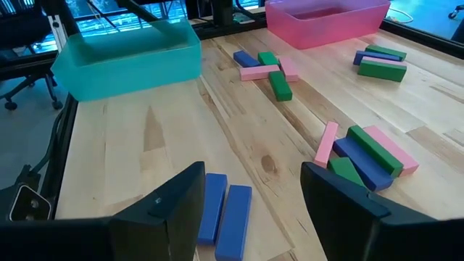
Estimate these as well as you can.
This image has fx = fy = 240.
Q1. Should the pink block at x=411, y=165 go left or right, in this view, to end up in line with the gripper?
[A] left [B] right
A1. [A] left

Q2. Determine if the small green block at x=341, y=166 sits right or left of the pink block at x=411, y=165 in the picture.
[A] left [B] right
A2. [A] left

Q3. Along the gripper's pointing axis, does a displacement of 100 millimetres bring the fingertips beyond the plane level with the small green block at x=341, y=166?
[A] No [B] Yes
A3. [A] No

